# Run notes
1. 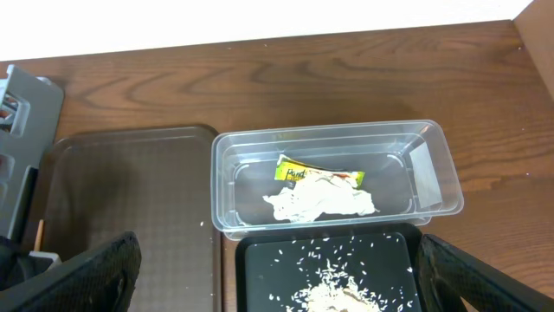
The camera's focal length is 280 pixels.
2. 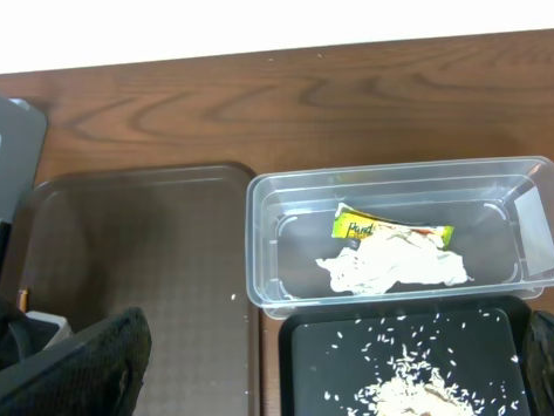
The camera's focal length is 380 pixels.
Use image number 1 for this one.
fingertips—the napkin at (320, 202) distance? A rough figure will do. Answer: 14 inches.
